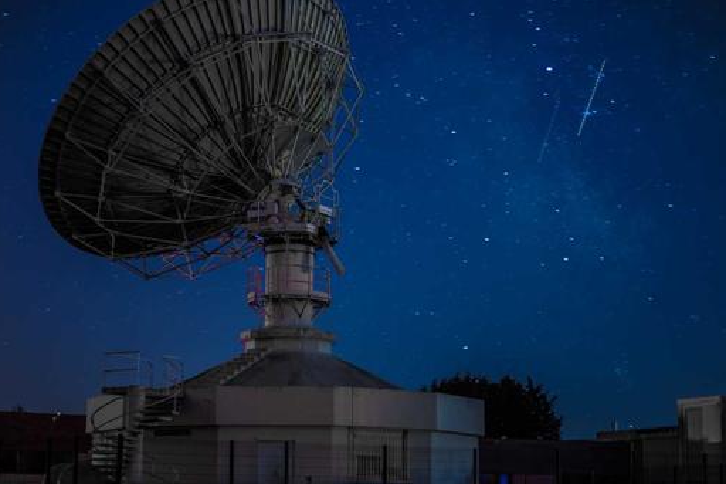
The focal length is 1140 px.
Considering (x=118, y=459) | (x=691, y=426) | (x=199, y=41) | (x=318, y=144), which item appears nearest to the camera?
(x=118, y=459)

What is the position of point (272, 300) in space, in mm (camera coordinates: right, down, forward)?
(-3021, 1949, 38375)

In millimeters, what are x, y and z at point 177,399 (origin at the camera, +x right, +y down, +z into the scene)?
(-5545, 4715, 34290)

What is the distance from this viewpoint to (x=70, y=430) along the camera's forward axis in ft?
216

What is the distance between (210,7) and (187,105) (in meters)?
3.41

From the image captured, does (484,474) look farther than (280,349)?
Yes

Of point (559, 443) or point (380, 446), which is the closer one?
point (380, 446)

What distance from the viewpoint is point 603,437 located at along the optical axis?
60.6 meters

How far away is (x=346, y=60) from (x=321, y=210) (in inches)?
202

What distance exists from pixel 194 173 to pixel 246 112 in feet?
8.34

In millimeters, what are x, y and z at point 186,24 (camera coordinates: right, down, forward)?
(-5054, -6210, 32666)

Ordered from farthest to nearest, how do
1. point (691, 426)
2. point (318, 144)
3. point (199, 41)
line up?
1. point (691, 426)
2. point (318, 144)
3. point (199, 41)

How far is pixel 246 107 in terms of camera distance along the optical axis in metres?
36.1

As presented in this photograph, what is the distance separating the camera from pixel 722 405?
4471cm

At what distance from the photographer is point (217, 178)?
37.3 metres

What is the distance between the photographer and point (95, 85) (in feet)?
107

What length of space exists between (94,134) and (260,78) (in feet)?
17.9

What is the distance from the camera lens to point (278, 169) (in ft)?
123

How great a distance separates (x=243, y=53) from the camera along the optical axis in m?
34.4

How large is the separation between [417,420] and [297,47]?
12.2m

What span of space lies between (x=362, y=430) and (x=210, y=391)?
471cm

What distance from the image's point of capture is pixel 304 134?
3811 centimetres

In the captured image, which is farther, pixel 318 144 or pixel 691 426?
pixel 691 426
